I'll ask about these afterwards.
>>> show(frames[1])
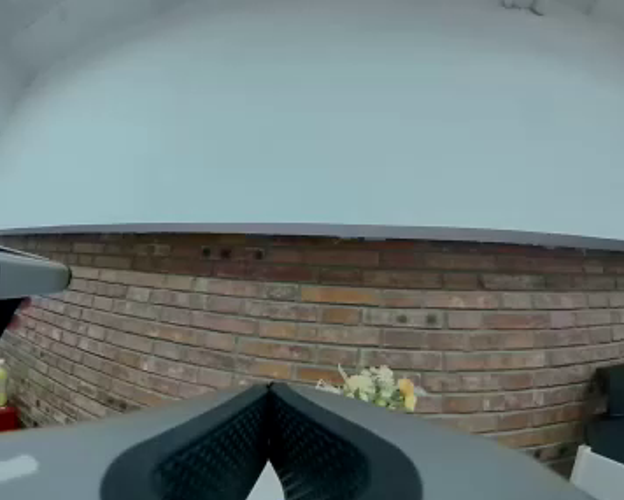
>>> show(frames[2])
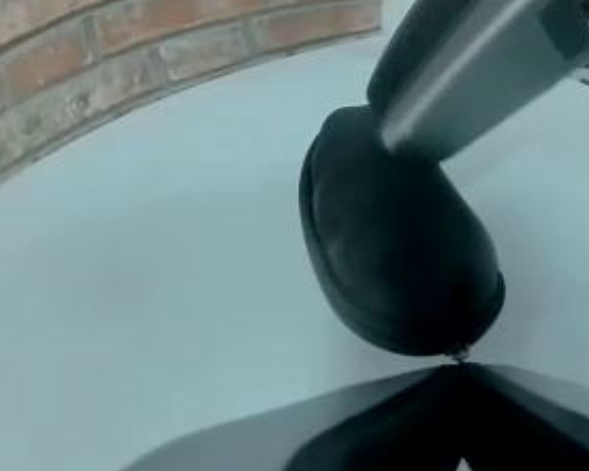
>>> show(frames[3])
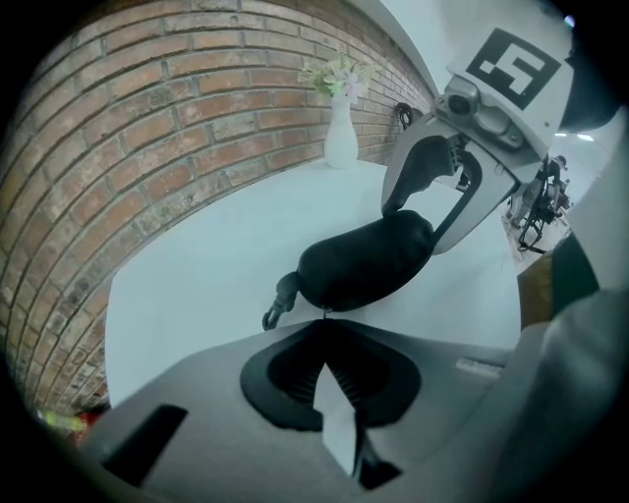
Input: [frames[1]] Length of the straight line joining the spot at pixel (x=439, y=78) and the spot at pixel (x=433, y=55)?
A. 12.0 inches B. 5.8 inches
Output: B
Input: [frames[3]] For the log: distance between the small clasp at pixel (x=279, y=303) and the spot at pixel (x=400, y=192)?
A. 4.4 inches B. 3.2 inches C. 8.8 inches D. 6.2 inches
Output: D
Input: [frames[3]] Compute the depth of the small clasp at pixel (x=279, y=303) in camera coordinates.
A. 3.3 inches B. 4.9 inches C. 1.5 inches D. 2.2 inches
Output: B
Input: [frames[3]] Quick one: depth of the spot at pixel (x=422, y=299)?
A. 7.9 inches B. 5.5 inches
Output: B
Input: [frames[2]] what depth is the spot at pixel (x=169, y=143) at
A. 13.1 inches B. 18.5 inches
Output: A
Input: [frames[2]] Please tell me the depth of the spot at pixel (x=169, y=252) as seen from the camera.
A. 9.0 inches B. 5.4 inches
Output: A
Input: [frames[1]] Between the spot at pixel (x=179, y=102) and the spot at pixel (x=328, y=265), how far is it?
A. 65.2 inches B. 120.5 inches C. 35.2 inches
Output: C
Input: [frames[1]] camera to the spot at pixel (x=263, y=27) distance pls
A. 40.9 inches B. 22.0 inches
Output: A
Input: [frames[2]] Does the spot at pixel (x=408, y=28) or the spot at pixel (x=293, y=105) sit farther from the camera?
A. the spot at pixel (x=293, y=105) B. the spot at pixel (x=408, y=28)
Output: A
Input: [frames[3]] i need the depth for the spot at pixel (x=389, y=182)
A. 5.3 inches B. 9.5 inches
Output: A
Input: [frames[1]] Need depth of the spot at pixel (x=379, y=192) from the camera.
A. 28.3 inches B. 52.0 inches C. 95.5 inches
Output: A
